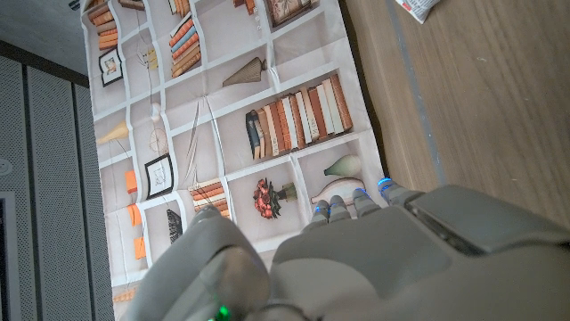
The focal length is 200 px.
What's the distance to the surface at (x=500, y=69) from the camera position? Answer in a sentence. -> That's 12.7 cm.
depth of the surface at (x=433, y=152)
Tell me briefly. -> 23.3 cm, roughly.
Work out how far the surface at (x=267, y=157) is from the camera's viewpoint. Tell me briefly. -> 49.8 cm.
